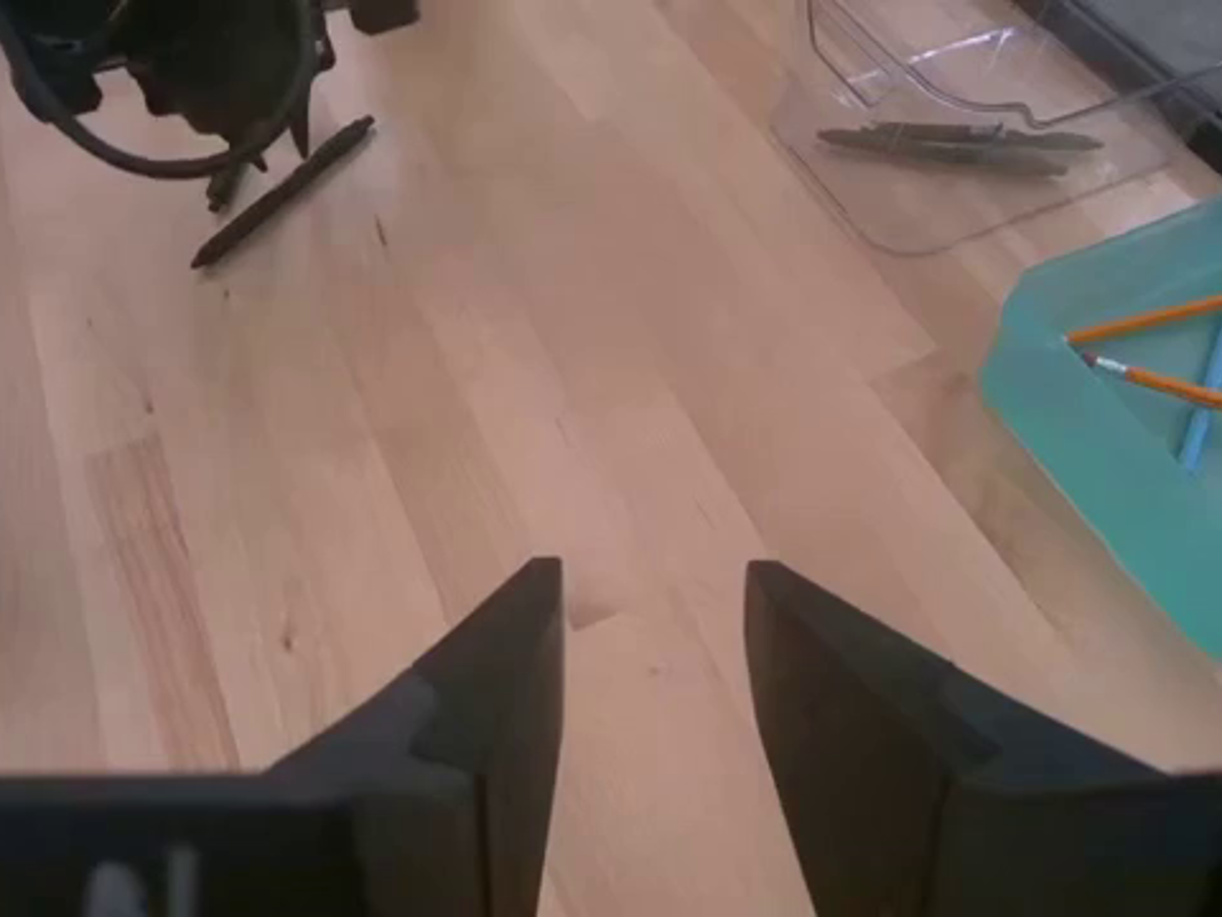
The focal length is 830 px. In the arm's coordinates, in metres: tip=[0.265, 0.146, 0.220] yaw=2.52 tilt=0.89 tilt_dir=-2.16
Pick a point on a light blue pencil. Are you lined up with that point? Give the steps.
Light blue pencil: pixel (1215, 373)
Going straight down, the gripper lands at: (648, 818)
Offset right in the picture ≈ 0.295 m
Offset up in the picture ≈ 0.209 m
Picture right, in the arm's axes = (cos(yaw), sin(yaw)) = (cos(2.52), sin(2.52)) = (-0.813, 0.582)
Picture up, in the arm's axes = (-sin(yaw), cos(yaw)) = (-0.582, -0.813)
Move = offset right × picture right + offset up × picture up = 0.295 × (-0.813, 0.582) + 0.209 × (-0.582, -0.813) = (-0.361, 0.002) m
Goal = tip + move = (0.265, 0.146) + (-0.361, 0.002) = (-0.096, 0.148) m
Length of the move = √((-0.361)² + 0.002²) = 0.361 m
Lined up (within 0.02 m)? 0.361 ≥ 0.02, so no
